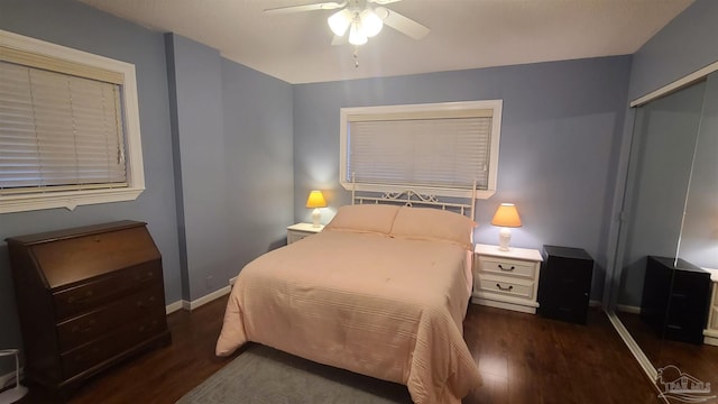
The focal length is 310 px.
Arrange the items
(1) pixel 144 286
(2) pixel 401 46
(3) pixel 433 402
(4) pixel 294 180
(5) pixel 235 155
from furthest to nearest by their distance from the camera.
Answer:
(4) pixel 294 180 → (5) pixel 235 155 → (2) pixel 401 46 → (1) pixel 144 286 → (3) pixel 433 402

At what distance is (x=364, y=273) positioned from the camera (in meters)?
2.04

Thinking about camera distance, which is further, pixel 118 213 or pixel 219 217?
pixel 219 217

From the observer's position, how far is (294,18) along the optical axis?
2.20 metres

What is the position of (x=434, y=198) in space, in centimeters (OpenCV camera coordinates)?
(87, -5, 357)

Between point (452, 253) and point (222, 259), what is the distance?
2286mm

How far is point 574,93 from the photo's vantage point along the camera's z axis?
9.70 feet

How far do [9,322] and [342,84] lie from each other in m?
3.53

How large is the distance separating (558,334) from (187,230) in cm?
332

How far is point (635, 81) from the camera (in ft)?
8.80

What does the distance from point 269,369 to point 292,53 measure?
2.66 meters

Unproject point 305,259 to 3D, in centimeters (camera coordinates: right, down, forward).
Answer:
(-39, 43, 228)

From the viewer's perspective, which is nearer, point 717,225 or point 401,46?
point 717,225

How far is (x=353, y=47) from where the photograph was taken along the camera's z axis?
2.78 metres

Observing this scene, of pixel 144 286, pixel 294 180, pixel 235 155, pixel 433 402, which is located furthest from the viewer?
pixel 294 180

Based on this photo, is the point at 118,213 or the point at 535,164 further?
the point at 535,164

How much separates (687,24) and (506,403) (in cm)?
262

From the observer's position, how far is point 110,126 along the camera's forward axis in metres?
2.32

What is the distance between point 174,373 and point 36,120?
183 cm

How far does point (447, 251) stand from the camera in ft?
8.45

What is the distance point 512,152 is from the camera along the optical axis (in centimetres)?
321

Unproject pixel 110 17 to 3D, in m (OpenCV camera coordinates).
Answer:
(-1.80, -1.33, 2.24)

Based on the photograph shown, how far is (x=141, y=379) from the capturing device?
198cm
